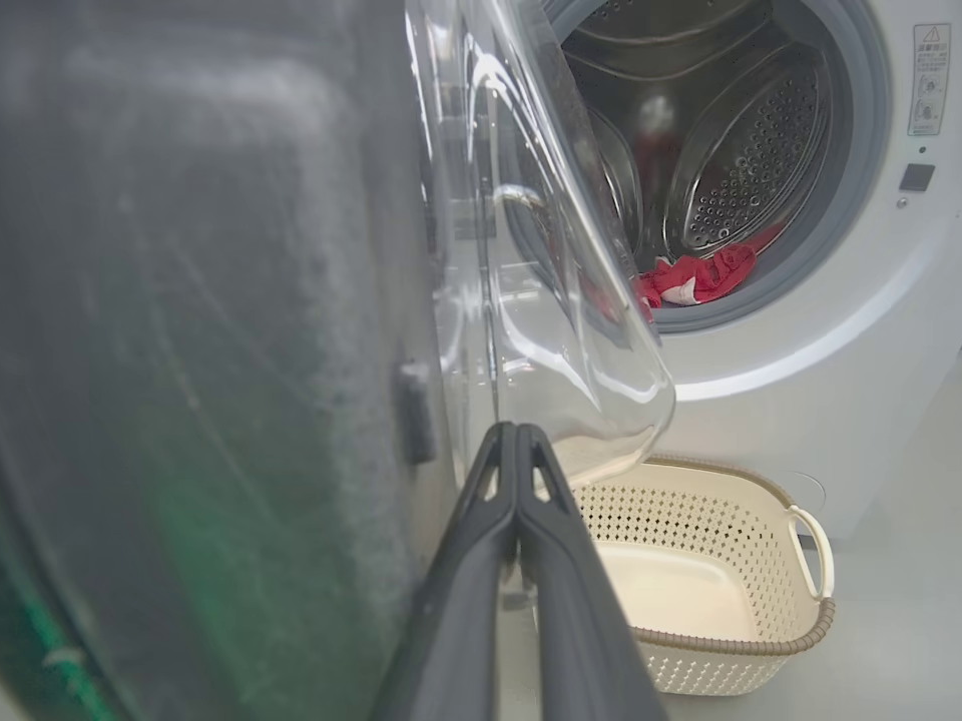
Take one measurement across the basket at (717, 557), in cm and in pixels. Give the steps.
Physical size ≈ 23.6 cm
Endpoints: (676, 459), (769, 679)
Apparent size = √((769 - 676)² + (679 - 459)²) = 239 px
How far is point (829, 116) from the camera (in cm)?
40.2
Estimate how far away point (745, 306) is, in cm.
50.0
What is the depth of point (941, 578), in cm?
61.7
